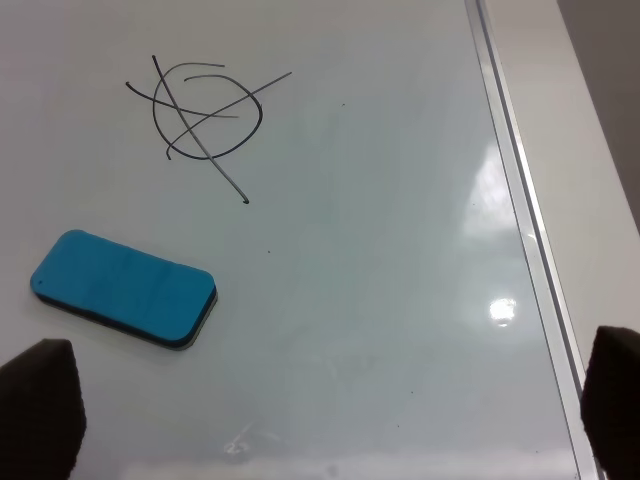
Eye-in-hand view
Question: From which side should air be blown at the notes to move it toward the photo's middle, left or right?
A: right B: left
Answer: B

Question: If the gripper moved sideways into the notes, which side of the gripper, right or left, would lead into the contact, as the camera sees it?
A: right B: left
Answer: B

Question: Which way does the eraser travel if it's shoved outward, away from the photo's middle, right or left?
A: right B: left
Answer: B

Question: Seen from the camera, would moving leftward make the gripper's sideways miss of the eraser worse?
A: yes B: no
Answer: B

